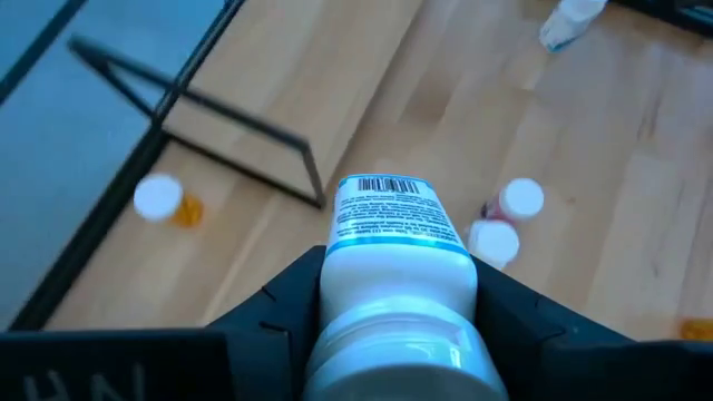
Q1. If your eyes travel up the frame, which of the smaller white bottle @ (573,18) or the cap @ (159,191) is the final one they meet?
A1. the smaller white bottle

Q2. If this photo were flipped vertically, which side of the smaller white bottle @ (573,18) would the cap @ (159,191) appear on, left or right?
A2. left

